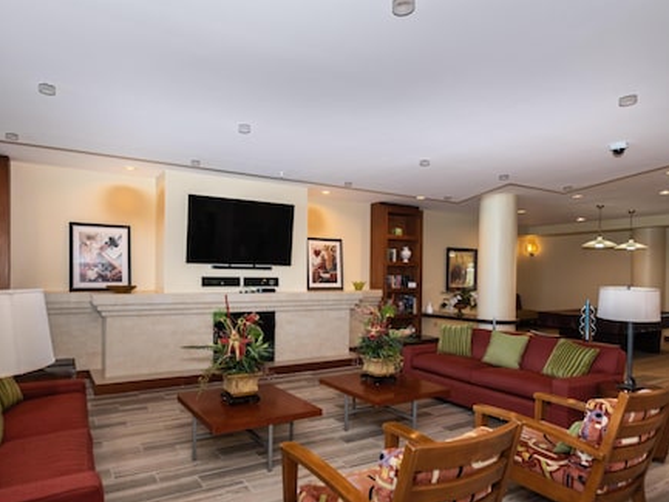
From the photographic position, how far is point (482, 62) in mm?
3067

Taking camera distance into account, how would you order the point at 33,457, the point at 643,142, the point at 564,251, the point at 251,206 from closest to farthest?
the point at 33,457 → the point at 643,142 → the point at 251,206 → the point at 564,251

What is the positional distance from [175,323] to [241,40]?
166 inches

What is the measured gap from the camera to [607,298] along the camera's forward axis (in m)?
3.81

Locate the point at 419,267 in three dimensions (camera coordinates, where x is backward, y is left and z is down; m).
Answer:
(-9.02, -1.66, 0.37)

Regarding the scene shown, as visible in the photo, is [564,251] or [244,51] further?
[564,251]

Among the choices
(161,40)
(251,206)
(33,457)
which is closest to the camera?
(33,457)

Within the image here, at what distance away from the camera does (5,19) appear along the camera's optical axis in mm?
2354

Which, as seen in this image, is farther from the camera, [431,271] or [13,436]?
[431,271]

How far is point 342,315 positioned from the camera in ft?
24.2

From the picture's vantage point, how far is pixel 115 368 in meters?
5.37

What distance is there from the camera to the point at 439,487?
5.30 ft

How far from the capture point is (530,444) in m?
2.92

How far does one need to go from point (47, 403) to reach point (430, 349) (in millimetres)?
4332

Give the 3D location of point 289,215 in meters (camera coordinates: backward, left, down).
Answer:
(-6.85, 0.72, -0.54)

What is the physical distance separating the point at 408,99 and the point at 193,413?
9.87 feet

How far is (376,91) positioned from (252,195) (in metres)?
3.45

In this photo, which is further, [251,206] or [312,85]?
[251,206]

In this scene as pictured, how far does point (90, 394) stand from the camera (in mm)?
5015

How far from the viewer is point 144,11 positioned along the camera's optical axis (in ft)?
7.74

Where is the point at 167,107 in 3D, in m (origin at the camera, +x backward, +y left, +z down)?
(-3.68, 1.42, -1.20)

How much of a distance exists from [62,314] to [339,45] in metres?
4.98

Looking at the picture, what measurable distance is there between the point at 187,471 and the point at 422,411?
2609mm
